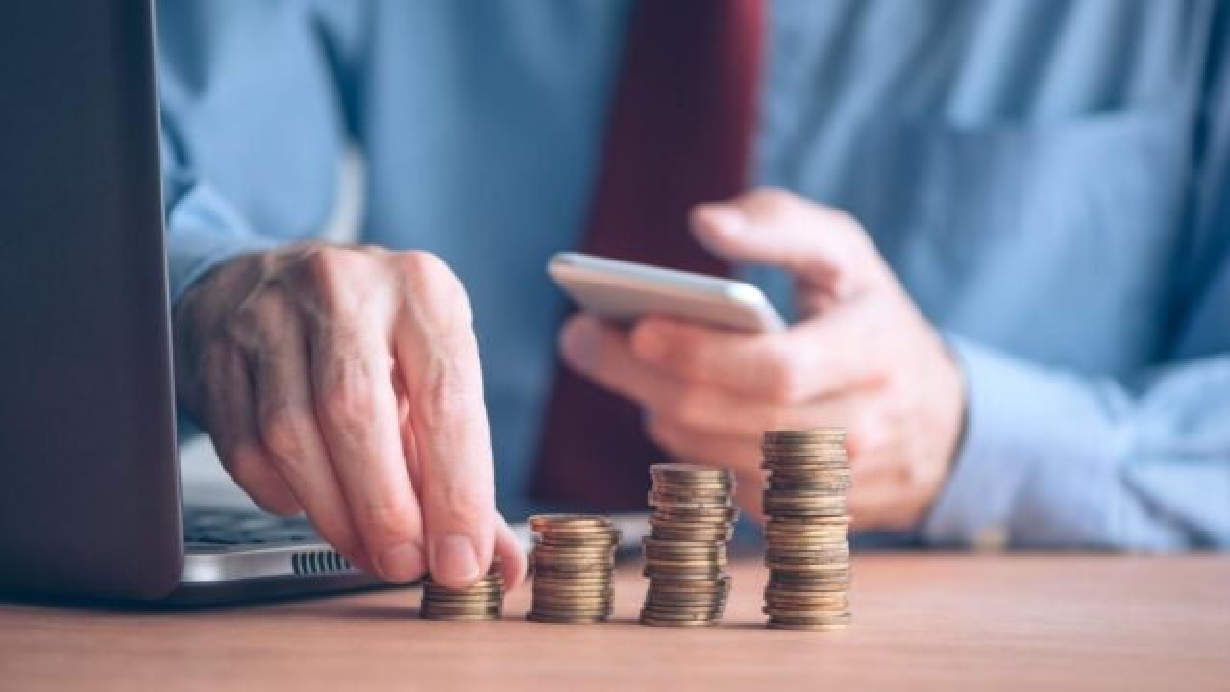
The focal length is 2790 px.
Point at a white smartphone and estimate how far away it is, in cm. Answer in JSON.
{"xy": [662, 293], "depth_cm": 90.4}
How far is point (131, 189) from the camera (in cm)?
72.5
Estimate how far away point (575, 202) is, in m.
1.262
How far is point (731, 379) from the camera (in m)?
0.976
